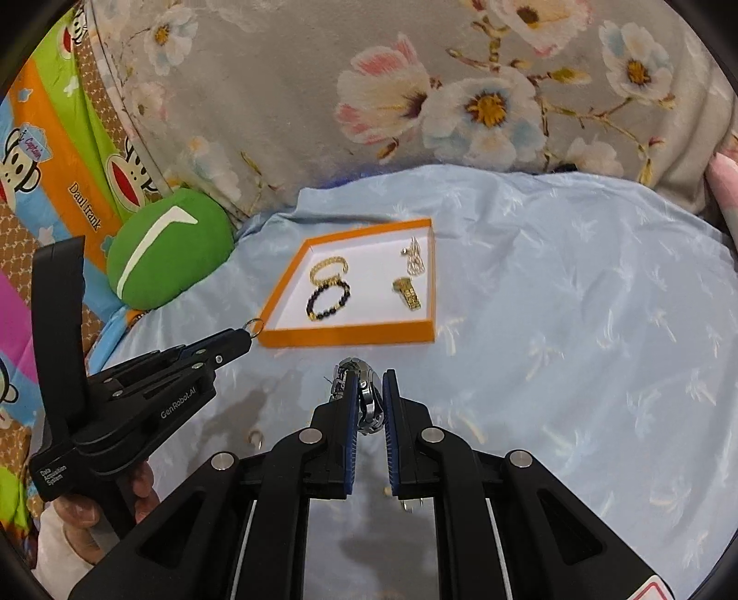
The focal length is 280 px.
Input: What's nearer the camera in this picture, the spot at (344,227) or the spot at (478,415)?
Output: the spot at (478,415)
Input: What depth would a depth sensor at the camera report for the spot at (610,238)? Round it.
Output: 27 cm
Input: quick check: the spot at (156,383) or the spot at (417,162) closer to cam?
Output: the spot at (156,383)
Input: How far away from the viewer does the spot at (300,98) sit? Round it.
Output: 39 cm
Input: I need to know: is the spot at (302,271) over 20 cm from the camera? True or false?
Output: true
